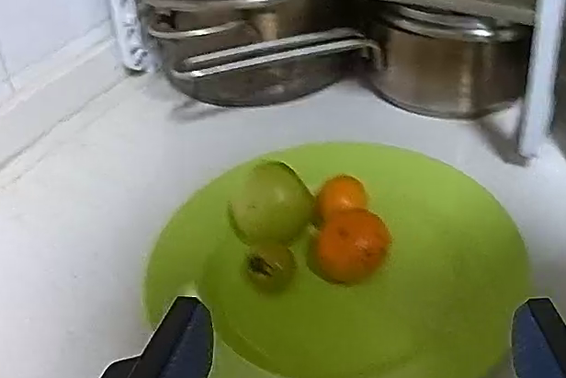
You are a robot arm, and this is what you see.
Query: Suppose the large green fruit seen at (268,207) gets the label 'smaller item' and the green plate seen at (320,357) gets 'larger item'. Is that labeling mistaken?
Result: no
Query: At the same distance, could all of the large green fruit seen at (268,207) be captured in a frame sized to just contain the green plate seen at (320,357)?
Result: yes
